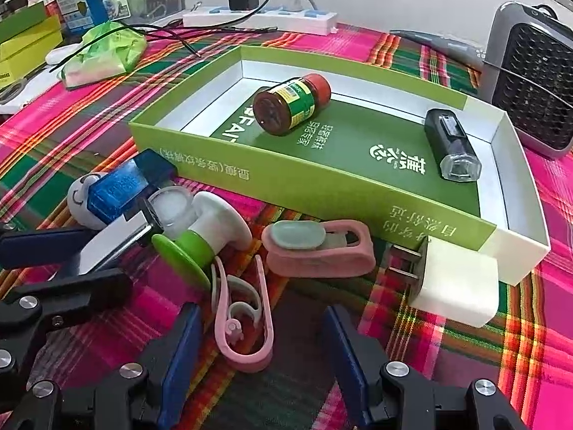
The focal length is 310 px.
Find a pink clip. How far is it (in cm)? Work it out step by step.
Location: (347, 261)
Edge pixels: (268, 256), (372, 246)
Apparent span = √((372 - 268)² + (256 - 246)²) = 104 px
True span ≈ 4.5 cm
Depth = focal length · true span / apparent span = 310 · 4.5 / 104 = 13.4 cm
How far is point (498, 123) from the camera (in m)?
0.186
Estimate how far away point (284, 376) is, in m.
0.112
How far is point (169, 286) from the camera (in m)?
0.138
